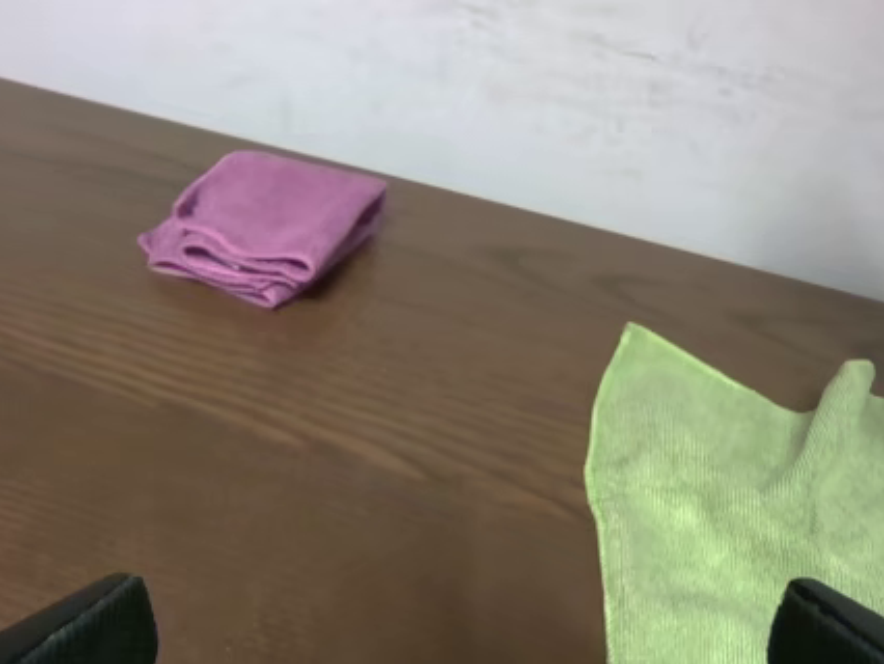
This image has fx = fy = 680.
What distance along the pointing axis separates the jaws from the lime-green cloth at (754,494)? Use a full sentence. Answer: Along where the gripper points, the separation between its tips and the lime-green cloth at (754,494) is 0.232 m.
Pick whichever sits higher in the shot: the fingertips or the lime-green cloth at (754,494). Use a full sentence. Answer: The lime-green cloth at (754,494) is higher in the shot.
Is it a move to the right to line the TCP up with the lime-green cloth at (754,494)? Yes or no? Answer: Yes.
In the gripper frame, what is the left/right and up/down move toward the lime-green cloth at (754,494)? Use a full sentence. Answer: In the tool frame, pointing the fingers straight at the lime-green cloth at (754,494) calls for a shift of 0.163 m to the right and 0.149 m down.
